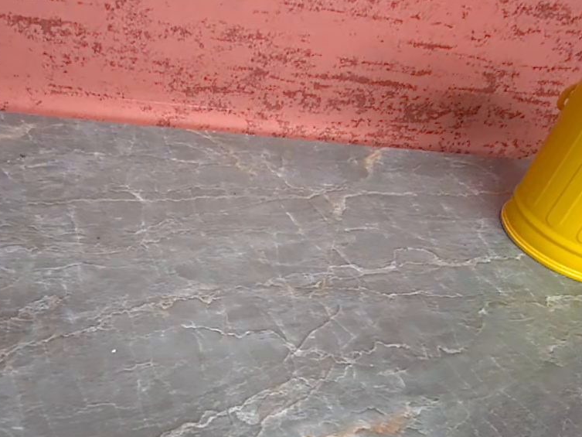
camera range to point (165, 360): 237 mm
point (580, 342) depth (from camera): 325 mm
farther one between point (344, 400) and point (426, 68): point (426, 68)
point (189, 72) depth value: 428 mm
